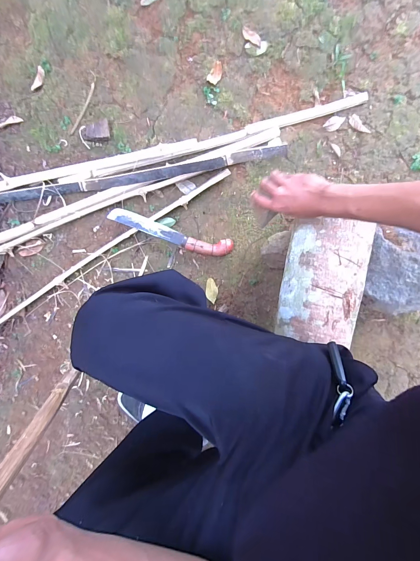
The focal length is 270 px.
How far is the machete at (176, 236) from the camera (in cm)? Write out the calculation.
Edges: (107, 216), (231, 251)
Real size ≈ 36.3 cm
Size in the image = √((231 − 107)² + (251 − 216)²) = 129 px
Depth = focal length × real size / size in the image = 270 × 36.3 / 129 = 76.0 cm
